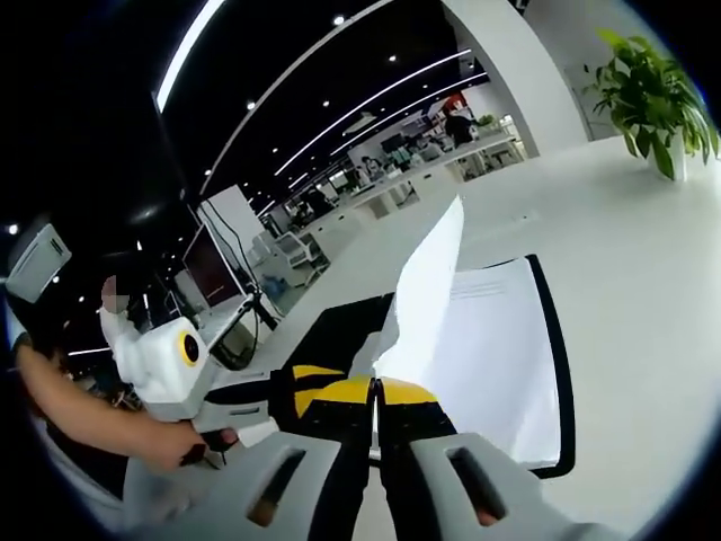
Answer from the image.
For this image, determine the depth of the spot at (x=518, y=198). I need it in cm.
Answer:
51.8
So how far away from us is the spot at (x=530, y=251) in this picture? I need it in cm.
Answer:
33.0
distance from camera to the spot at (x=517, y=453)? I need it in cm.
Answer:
11.6
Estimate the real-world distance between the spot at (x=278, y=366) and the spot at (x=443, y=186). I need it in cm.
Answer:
227.1
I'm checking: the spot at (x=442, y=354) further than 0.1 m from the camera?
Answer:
yep
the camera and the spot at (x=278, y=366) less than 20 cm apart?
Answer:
nope
